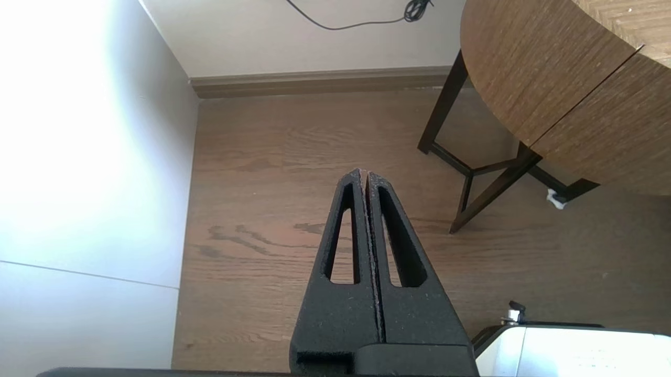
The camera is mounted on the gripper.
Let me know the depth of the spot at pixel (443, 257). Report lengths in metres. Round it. I'd estimate 0.78 m.
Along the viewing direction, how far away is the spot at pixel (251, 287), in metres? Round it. 0.77 m, roughly.
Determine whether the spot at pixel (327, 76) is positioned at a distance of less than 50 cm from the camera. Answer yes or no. no
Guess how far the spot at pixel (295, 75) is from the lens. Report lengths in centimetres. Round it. Estimated at 88 cm.
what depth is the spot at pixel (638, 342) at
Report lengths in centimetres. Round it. Close to 48 cm.
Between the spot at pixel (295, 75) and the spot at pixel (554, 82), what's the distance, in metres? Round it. roughly 0.68 m
